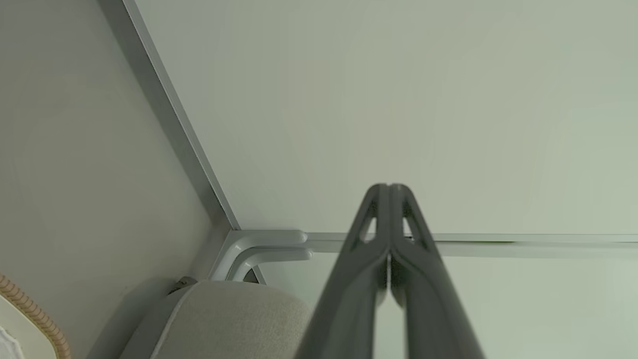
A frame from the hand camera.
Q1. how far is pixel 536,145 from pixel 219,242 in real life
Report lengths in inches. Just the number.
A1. 31.5

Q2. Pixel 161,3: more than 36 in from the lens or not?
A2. nope

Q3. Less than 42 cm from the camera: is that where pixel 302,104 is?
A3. nope

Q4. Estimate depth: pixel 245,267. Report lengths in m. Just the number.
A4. 0.951

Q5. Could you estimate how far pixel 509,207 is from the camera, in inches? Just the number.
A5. 28.7

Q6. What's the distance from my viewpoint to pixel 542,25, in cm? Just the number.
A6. 52.2

